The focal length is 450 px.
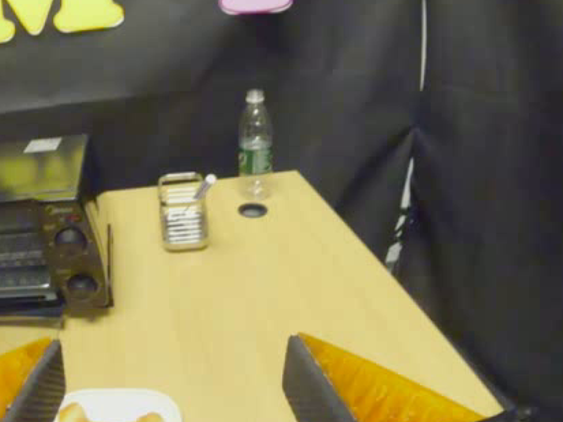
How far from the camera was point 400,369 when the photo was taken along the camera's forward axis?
461 millimetres

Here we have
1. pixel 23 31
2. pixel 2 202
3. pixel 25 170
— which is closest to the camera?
pixel 2 202

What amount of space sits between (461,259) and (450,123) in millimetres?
403

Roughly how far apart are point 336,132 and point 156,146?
47.0 cm

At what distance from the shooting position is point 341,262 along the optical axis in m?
0.665

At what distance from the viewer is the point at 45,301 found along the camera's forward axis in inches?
18.83

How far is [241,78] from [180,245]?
52.2cm

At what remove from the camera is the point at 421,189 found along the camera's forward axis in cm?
124.3

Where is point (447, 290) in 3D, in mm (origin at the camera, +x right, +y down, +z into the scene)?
(493, 262, 1190)

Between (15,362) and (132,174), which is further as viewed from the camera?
(132,174)

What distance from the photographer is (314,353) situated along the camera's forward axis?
13.9cm

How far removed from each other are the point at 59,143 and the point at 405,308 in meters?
0.578

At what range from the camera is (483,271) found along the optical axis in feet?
3.422

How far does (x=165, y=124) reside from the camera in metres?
0.962

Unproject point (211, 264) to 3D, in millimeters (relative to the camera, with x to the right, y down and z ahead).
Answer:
(-101, 92, 644)

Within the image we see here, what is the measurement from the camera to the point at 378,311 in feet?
1.839

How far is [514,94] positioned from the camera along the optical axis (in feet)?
2.740

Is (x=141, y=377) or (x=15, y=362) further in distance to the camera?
(x=141, y=377)

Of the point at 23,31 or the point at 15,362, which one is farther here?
the point at 23,31

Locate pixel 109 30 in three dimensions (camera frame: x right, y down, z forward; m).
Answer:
(-0.356, -0.447, 0.818)

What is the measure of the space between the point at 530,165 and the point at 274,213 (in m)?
0.580

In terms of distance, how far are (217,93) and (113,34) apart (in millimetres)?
285

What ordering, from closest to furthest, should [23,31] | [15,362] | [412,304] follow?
[15,362] < [412,304] < [23,31]
